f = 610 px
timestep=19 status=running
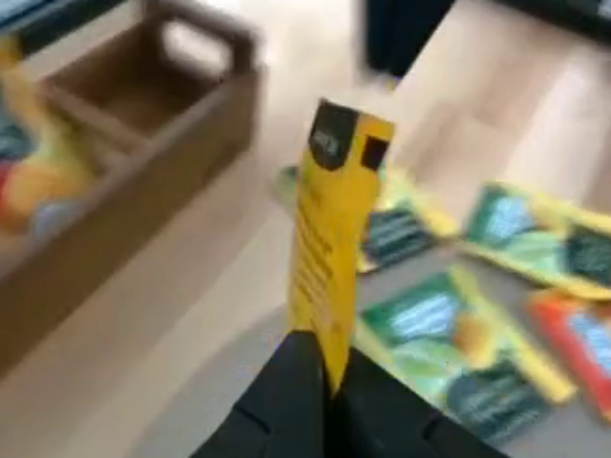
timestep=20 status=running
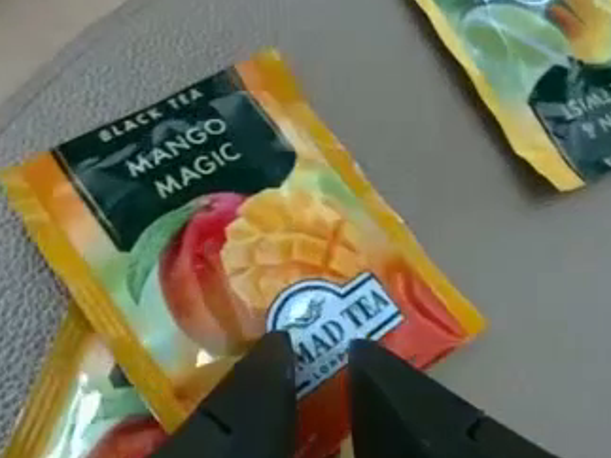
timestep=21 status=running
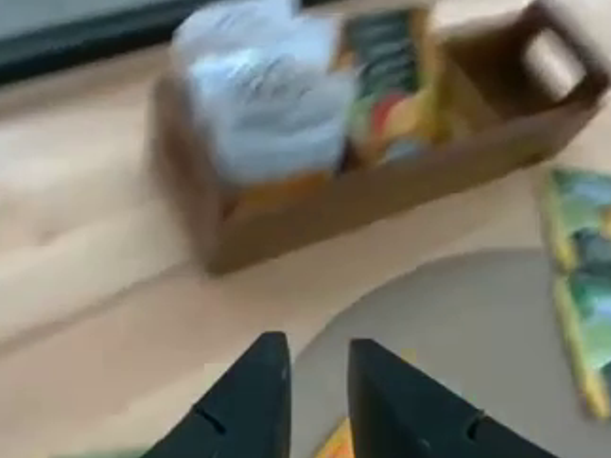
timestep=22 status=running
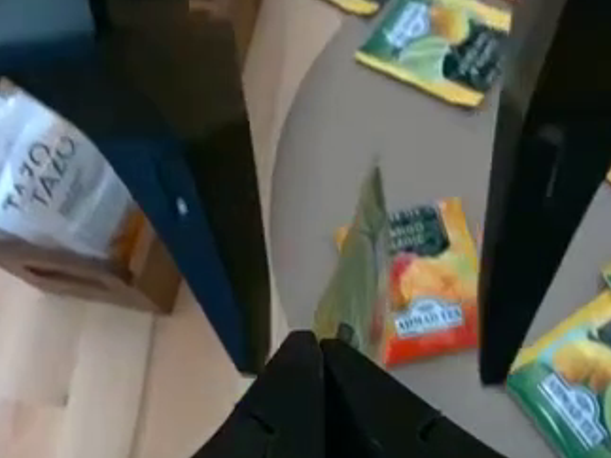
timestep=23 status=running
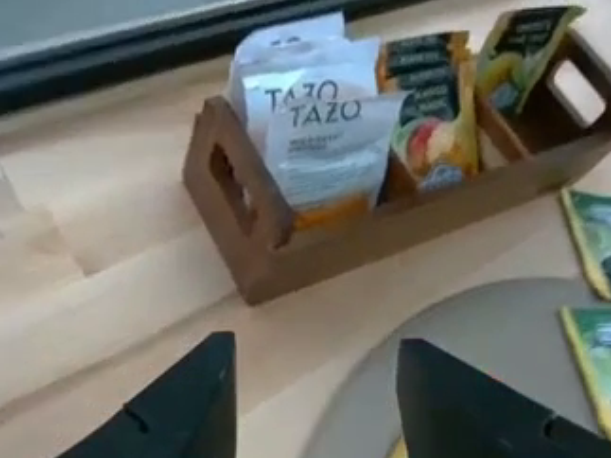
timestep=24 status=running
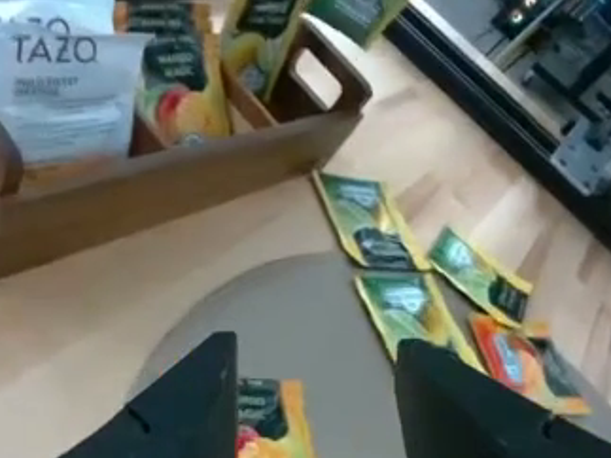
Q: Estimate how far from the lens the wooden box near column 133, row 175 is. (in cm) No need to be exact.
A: About 25 cm.
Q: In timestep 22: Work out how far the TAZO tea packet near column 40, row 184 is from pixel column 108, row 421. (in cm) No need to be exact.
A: About 12 cm.
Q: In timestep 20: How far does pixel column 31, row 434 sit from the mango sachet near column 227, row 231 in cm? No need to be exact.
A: About 5 cm.
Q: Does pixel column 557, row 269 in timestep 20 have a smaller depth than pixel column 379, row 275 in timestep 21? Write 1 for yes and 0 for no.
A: 1
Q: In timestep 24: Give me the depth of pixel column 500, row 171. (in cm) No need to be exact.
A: About 57 cm.
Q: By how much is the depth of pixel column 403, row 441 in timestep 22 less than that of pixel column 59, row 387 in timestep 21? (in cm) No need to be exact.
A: 18 cm.
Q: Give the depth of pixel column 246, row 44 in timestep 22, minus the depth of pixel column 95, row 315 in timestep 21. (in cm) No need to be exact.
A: 11 cm.
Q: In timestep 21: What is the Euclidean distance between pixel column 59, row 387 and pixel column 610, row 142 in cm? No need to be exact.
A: About 37 cm.
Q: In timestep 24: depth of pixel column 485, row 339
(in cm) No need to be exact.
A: About 38 cm.
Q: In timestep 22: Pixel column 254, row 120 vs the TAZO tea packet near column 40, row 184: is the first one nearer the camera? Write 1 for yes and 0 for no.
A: 0
